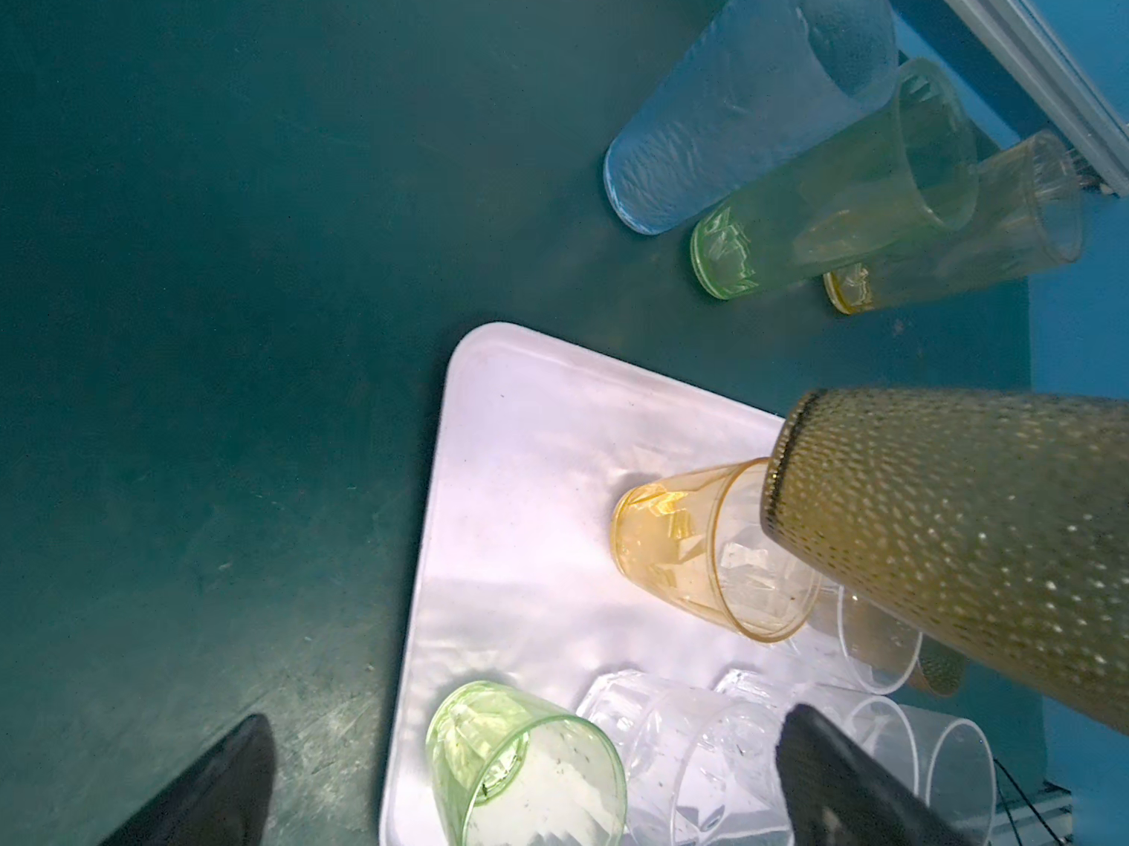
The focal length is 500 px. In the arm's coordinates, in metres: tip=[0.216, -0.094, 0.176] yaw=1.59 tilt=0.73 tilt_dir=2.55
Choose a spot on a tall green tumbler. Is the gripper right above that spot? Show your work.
Tall green tumbler: pixel (834, 186)
Where the gripper would land: (362, 597)
Gap right in the image ≈ 0.216 m
Gap up in the image ≈ 0.199 m
Image right, in the arm's axes = (cos(yaw), sin(yaw)) = (cos(1.59), sin(1.59)) = (-0.019, 1.000)
Image up, in the arm's axes = (-sin(yaw), cos(yaw)) = (-1.000, -0.019)
Move = gap right × image right + gap up × image up = 0.216 × (-0.019, 1.000) + 0.199 × (-1.000, -0.019) = (-0.203, 0.212) m
Goal = tip + move = (0.216, -0.094) + (-0.203, 0.212) = (0.013, 0.118) m
Distance to move = √((-0.203)² + 0.212²) = 0.294 m
Lined up (within 0.02 m)? 0.294 ≥ 0.02, so no
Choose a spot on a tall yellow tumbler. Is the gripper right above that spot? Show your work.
Tall yellow tumbler: pixel (965, 256)
Where the gripper would land: (362, 597)
Gap right in the image ≈ 0.381 m
Gap up in the image ≈ 0.203 m
Image right, in the arm's axes = (cos(yaw), sin(yaw)) = (cos(1.59), sin(1.59)) = (-0.019, 1.000)
Image up, in the arm's axes = (-sin(yaw), cos(yaw)) = (-1.000, -0.019)
Move = gap right × image right + gap up × image up = 0.381 × (-0.019, 1.000) + 0.203 × (-1.000, -0.019) = (-0.210, 0.377) m
Goal = tip + move = (0.216, -0.094) + (-0.210, 0.377) = (0.006, 0.283) m
Distance to move = √((-0.210)² + 0.377²) = 0.432 m
Lined up (within 0.02 m)? 0.432 ≥ 0.02, so no
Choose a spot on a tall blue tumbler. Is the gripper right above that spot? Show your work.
Tall blue tumbler: pixel (741, 102)
Where the gripper would land: (362, 597)
Gap right in the image ≈ 0.147 m
Gap up in the image ≈ 0.219 m
Image right, in the arm's axes = (cos(yaw), sin(yaw)) = (cos(1.59), sin(1.59)) = (-0.019, 1.000)
Image up, in the arm's axes = (-sin(yaw), cos(yaw)) = (-1.000, -0.019)
Move = gap right × image right + gap up × image up = 0.147 × (-0.019, 1.000) + 0.219 × (-1.000, -0.019) = (-0.222, 0.143) m
Goal = tip + move = (0.216, -0.094) + (-0.222, 0.143) = (-0.006, 0.049) m
Distance to move = √((-0.222)² + 0.143²) = 0.264 m
Lined up (within 0.02 m)? 0.264 ≥ 0.02, so no
